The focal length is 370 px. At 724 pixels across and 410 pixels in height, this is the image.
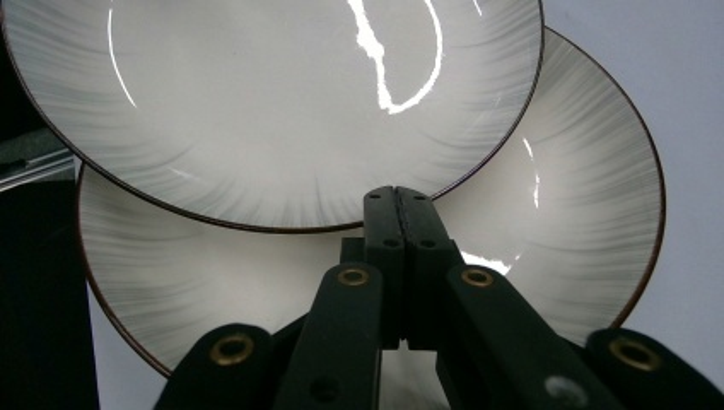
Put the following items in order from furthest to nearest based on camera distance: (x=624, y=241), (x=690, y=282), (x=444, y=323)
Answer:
1. (x=690, y=282)
2. (x=624, y=241)
3. (x=444, y=323)

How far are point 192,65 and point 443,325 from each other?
0.496 feet

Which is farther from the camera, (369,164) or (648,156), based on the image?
(369,164)

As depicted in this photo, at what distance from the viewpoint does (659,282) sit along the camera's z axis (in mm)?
130

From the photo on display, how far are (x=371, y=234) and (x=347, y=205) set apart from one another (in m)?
0.059

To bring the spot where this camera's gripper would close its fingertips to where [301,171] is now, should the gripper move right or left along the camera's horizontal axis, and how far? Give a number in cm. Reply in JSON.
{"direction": "left", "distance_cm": 3.4}

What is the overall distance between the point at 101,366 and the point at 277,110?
117 millimetres

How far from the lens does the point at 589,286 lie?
0.105 m

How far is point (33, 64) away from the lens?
11.0 cm

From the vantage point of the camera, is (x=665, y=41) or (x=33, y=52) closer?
(x=33, y=52)

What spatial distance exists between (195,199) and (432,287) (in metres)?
0.089

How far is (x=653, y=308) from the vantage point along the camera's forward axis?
12.5 centimetres

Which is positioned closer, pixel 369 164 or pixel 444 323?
pixel 444 323

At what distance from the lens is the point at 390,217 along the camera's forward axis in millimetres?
91

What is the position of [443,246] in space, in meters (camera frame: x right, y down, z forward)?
(0.017, 0.009, 0.076)

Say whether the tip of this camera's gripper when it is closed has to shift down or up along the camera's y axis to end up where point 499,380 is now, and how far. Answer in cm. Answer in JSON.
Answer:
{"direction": "down", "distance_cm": 1.7}

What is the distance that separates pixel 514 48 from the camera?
149mm

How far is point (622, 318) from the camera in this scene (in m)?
0.081

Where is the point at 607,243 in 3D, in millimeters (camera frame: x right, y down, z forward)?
(73, 12, 109)

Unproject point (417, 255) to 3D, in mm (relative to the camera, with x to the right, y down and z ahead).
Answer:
(11, 10, 75)

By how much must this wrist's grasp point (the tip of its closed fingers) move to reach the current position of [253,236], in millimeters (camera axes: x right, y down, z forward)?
(-47, 5, 18)

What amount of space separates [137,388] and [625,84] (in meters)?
0.253

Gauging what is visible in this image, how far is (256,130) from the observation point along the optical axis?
16.4 cm

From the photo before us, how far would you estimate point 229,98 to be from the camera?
165 millimetres

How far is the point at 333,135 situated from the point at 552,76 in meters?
0.091

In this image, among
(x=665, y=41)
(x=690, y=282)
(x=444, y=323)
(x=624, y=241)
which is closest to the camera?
(x=444, y=323)

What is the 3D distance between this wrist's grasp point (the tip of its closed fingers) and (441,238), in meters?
0.034
